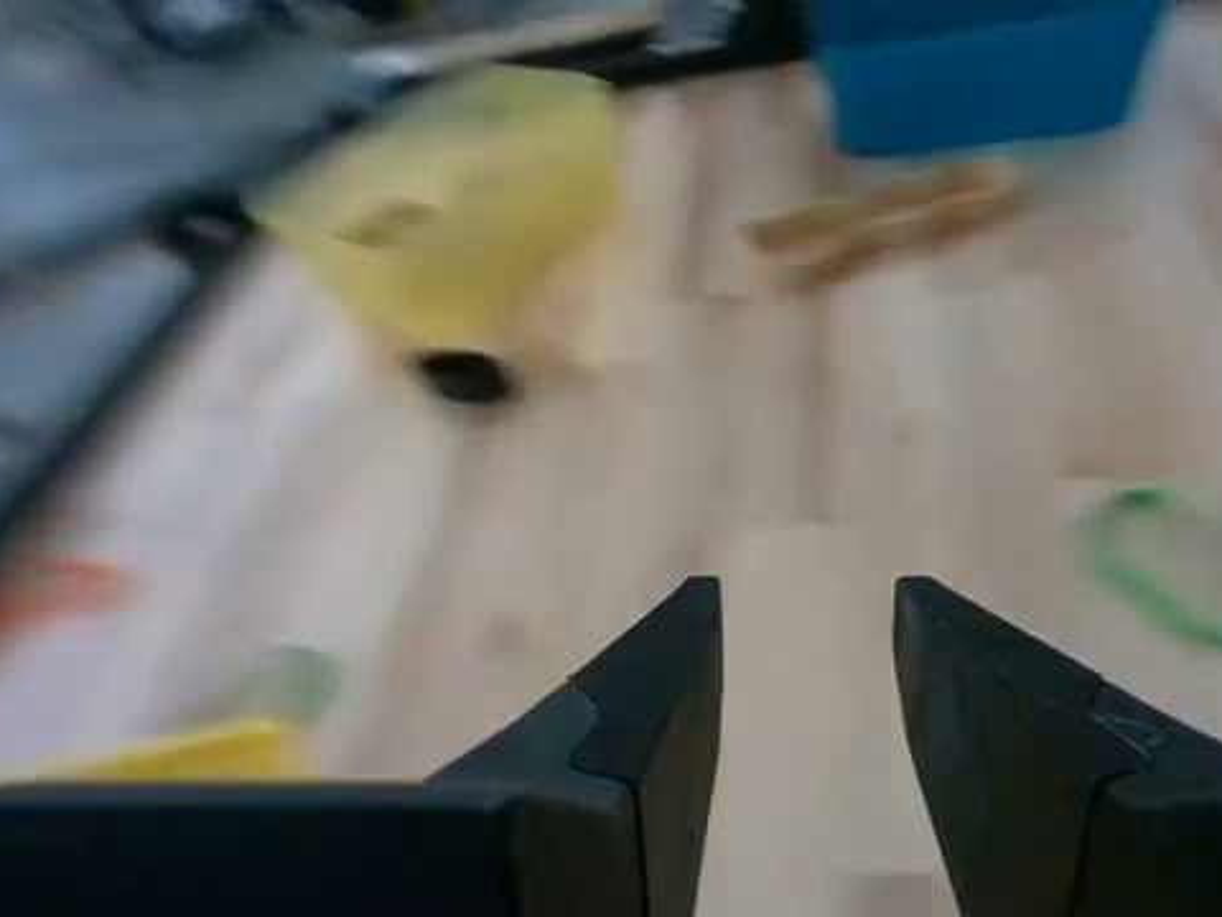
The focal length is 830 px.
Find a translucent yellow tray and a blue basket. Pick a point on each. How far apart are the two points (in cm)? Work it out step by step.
Translucent yellow tray: pixel (436, 212), depth ≈ 43.2 cm
Blue basket: pixel (958, 75), depth ≈ 45.7 cm
Offset across the image ≈ 29.4 cm
Depth offset = 45.7 - 43.2 = 2.5 cm
Distance = sqrt(offset across the image^2 + depth offset^2) = sqrt(29.4^2 + 2.5^2) = 29.5 cm
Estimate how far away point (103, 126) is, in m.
3.401
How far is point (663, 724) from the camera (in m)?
0.066
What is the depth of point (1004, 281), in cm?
39.9
